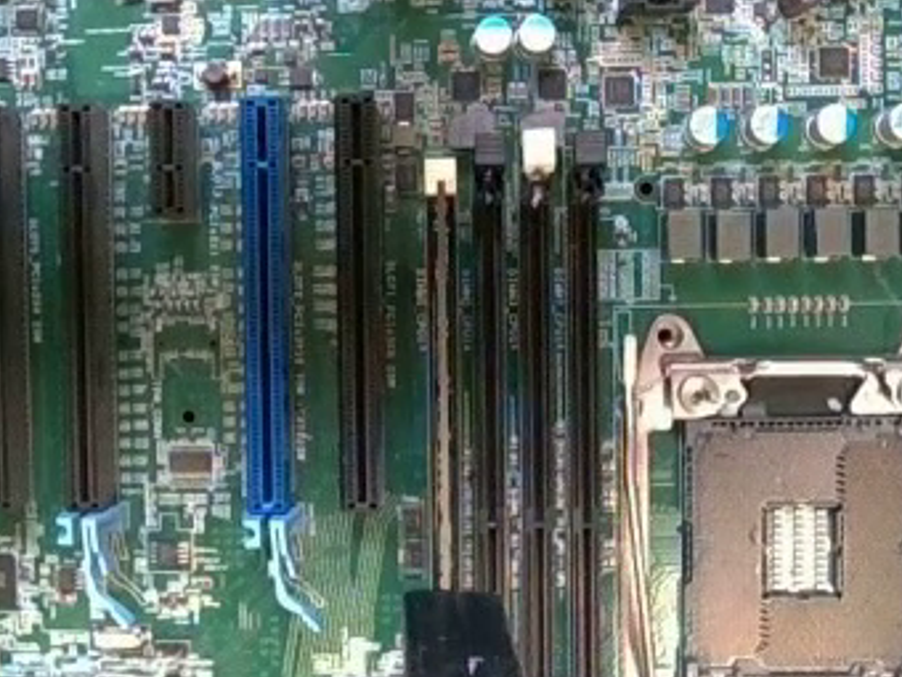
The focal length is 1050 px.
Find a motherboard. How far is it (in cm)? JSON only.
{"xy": [189, 343], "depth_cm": 23.8}
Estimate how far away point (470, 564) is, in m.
0.232
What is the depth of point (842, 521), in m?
0.227
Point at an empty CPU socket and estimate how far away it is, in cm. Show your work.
Position in the image: (805, 540)
Endpoints: (798, 672), (805, 423)
Span in the image = √((805 - 798)² + (672 - 423)²) = 249 px
Real span ≈ 5.5 cm
Depth = focal length · real span / span in the image = 1050 · 5.5 / 249 = 23.2 cm
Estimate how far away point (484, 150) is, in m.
0.212
